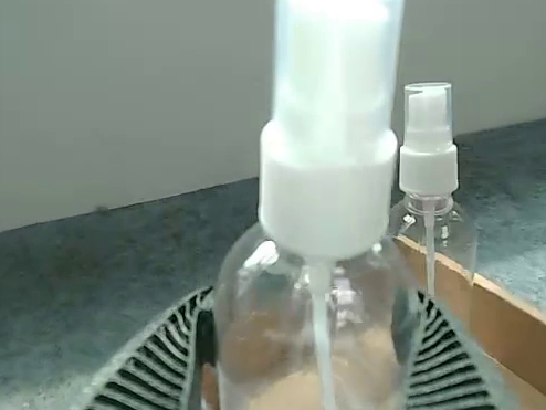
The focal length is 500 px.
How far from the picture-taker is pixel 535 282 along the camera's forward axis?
11.73 inches

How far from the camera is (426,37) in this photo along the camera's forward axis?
1.319 feet

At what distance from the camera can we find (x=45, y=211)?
415mm

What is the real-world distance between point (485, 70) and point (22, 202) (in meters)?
0.40

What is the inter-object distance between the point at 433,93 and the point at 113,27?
25.4 centimetres

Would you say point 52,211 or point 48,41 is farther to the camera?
point 52,211

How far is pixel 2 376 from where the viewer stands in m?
0.29

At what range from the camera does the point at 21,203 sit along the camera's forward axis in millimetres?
408

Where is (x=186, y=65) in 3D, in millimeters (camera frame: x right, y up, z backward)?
(-65, 104, -377)

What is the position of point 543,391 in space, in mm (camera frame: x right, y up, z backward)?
(129, -89, -234)

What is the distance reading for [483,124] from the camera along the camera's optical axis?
0.46m

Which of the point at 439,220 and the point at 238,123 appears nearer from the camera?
the point at 439,220

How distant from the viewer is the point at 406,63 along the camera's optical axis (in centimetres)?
41.1

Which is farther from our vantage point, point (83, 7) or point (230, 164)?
point (230, 164)

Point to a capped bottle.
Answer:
[319, 287]

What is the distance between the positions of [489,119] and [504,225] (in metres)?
0.15

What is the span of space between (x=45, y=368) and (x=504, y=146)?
389mm

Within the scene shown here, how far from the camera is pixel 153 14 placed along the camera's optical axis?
0.35 metres
